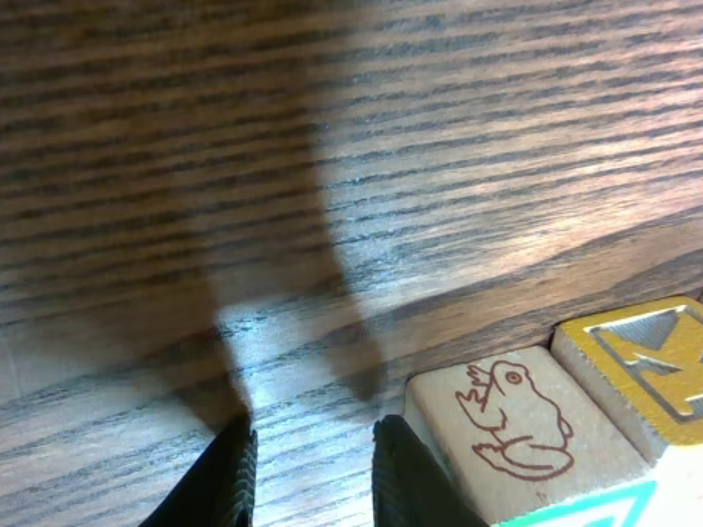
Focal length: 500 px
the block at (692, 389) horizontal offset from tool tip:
Right 2.6 in.
